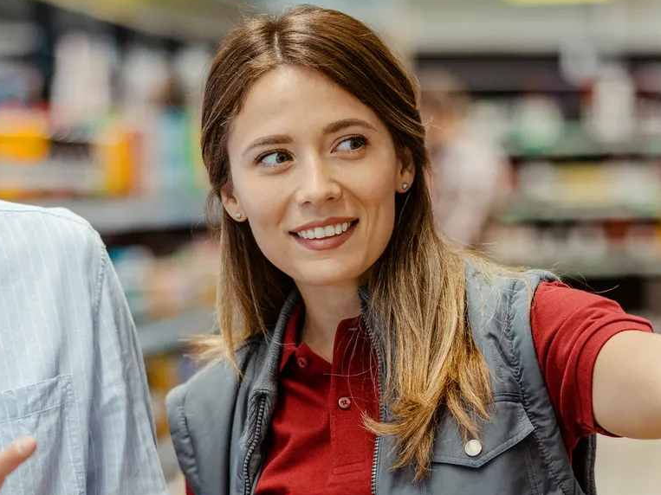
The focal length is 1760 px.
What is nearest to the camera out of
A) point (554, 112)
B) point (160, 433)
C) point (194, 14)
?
point (160, 433)

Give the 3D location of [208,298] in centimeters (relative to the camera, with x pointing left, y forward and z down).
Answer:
(66, 945, 27)

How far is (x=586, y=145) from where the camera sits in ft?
45.5

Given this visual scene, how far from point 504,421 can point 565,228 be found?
12.6m

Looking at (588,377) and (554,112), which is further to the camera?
(554,112)

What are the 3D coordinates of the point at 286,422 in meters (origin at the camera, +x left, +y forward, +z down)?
(0.05, 1.98, 0.20)

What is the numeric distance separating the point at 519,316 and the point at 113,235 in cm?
703

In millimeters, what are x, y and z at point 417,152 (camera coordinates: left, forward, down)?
(-98, 1985, -105)

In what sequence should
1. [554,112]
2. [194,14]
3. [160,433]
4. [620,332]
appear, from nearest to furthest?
[620,332] → [160,433] → [194,14] → [554,112]

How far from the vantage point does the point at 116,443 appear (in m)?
2.01

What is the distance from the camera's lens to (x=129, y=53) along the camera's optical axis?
9.88m

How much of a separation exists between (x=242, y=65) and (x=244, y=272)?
258 mm

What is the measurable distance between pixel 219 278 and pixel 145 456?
227 mm

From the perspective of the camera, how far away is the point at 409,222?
1988 millimetres

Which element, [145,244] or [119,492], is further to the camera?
[145,244]

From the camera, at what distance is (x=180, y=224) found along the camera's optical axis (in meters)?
9.55

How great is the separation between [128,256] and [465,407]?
6345mm

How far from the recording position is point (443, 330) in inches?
73.8

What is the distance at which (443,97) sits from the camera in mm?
10633

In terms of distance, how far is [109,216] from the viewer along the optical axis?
24.6ft

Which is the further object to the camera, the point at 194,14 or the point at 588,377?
the point at 194,14

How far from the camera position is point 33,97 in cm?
799

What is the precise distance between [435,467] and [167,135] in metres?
6.98
